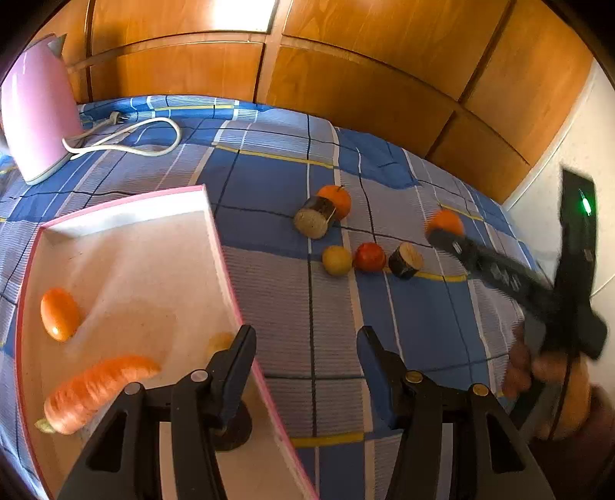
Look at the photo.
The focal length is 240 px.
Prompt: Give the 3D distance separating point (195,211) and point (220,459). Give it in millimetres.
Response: around 202 mm

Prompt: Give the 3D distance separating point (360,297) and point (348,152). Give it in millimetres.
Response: around 232 mm

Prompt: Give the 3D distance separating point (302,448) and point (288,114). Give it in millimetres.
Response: around 450 mm

